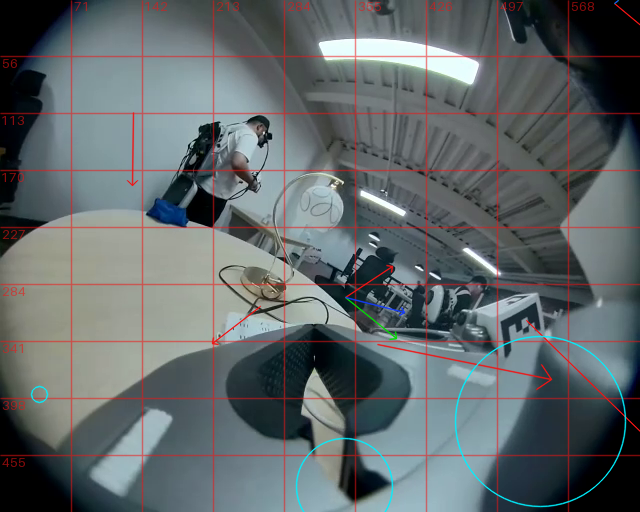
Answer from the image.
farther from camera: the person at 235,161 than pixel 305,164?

No

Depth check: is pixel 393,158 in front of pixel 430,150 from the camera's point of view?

No

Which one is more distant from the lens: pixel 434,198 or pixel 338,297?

Pixel 434,198

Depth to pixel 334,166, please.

9.7 ft

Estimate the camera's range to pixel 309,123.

6.6 ft

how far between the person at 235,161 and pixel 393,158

9.1 ft

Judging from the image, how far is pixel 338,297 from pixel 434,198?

8.2 ft

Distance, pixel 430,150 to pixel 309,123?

6.4 ft

